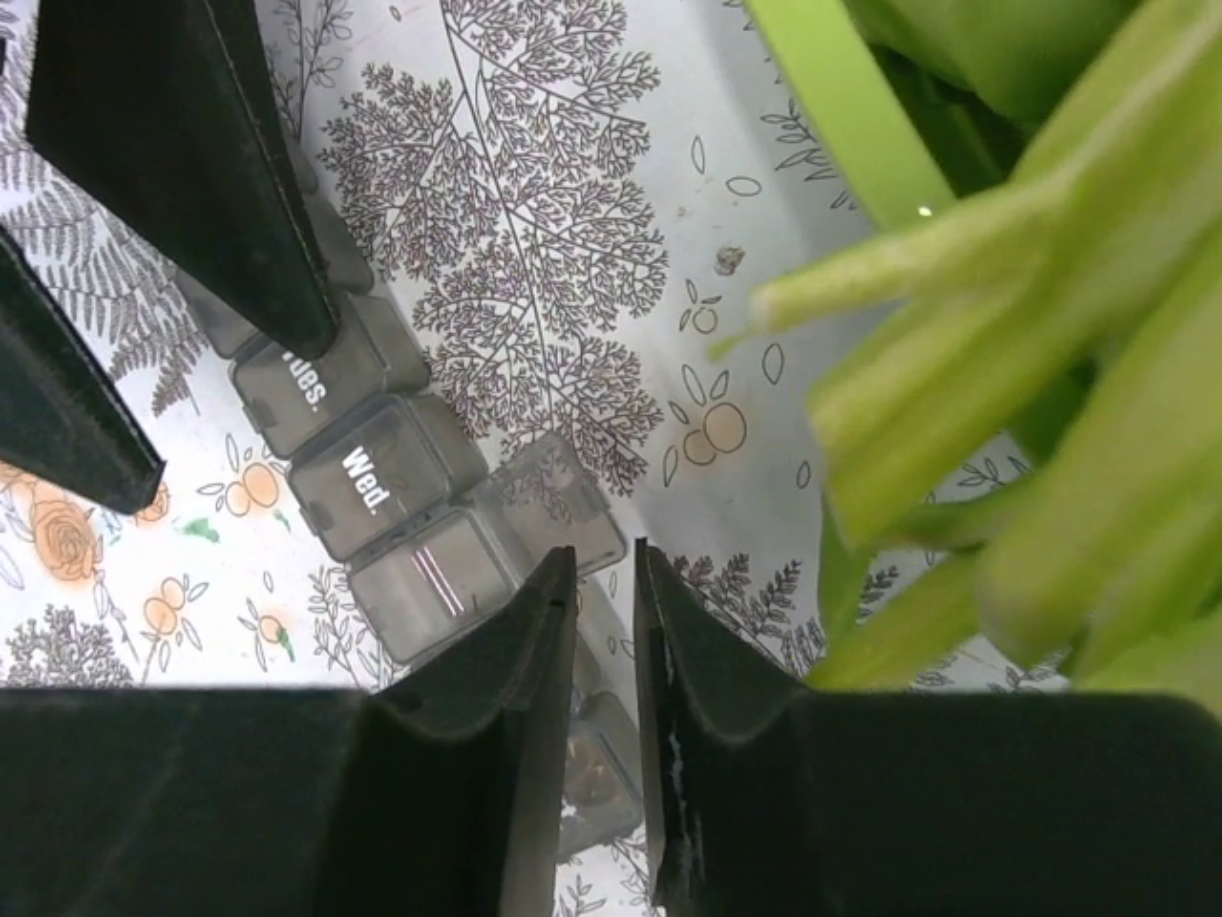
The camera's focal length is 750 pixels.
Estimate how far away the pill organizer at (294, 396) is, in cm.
18.0
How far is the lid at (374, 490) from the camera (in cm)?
17.4
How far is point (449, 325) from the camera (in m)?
0.186
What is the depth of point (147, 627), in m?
0.233
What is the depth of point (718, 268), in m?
0.165
